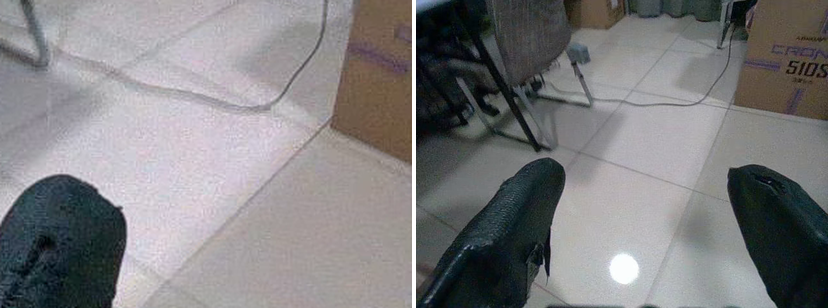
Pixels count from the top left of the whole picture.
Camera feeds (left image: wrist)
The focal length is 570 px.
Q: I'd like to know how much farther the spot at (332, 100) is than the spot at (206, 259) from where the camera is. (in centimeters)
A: by 34.9 centimetres
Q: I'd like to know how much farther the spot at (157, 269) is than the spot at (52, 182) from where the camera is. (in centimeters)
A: by 96.0 centimetres
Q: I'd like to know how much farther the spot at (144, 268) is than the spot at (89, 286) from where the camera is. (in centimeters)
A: by 97.2 centimetres
